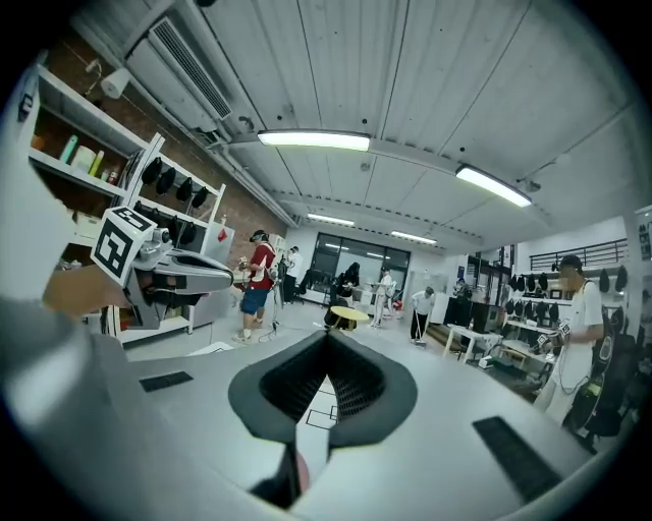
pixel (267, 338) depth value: 7 feet.
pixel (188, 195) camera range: 4 feet.
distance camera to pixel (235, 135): 6 feet.
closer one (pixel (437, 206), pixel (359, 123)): Pixel (359, 123).
